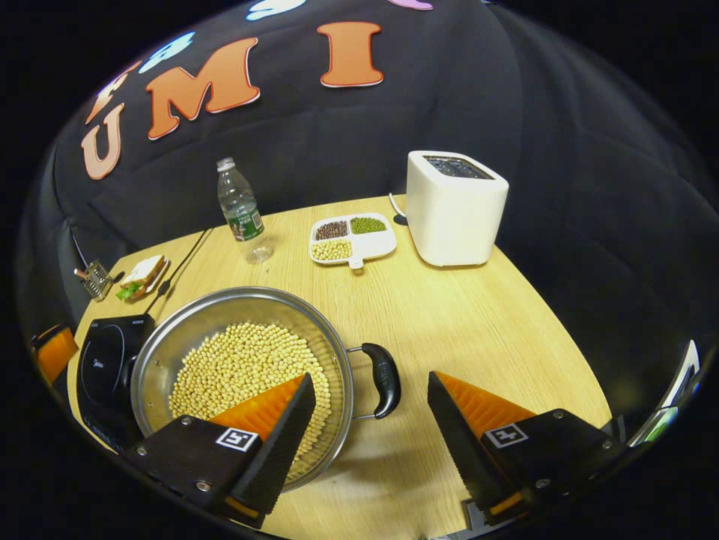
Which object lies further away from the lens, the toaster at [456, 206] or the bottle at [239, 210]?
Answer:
bottle
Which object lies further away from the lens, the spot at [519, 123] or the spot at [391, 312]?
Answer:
spot at [519, 123]
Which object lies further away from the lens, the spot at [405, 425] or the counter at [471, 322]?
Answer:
counter at [471, 322]
